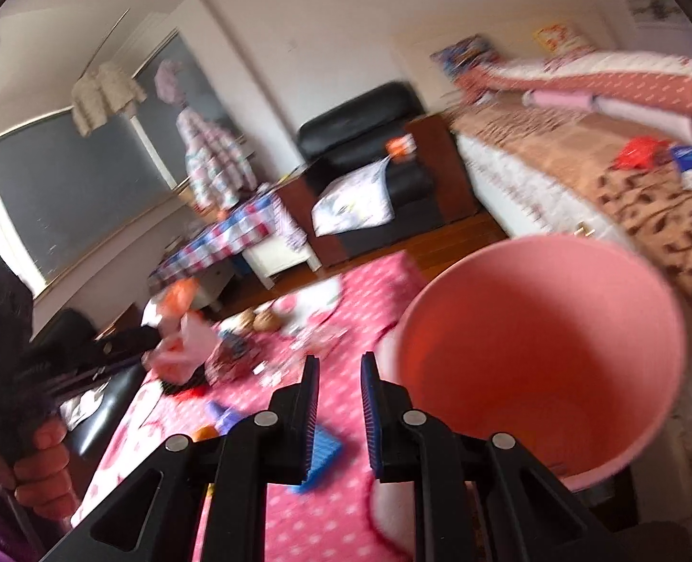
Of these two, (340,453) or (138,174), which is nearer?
(340,453)

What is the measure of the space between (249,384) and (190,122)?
1901 mm

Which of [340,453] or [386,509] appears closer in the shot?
[386,509]

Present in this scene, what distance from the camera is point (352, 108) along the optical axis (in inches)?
64.34

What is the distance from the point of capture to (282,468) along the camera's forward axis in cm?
6.3

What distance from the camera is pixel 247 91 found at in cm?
166.9

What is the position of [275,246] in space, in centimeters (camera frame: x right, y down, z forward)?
(-41.1, -20.2, 169.6)

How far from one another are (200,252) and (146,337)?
1.779 metres

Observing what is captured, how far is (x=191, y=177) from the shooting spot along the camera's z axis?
1624 mm

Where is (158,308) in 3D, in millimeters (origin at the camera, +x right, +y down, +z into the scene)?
(-129, 18, 173)

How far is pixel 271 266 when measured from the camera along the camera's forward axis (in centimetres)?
180.4

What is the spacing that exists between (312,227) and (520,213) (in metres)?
1.036

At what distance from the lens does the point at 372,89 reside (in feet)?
5.443

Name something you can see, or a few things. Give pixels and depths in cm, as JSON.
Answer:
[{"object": "bin", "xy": [553, 354], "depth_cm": 27.3}]

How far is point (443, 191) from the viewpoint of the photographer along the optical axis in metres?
1.302

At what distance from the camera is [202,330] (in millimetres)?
165

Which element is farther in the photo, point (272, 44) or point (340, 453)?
point (272, 44)

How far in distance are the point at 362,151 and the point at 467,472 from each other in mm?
1787
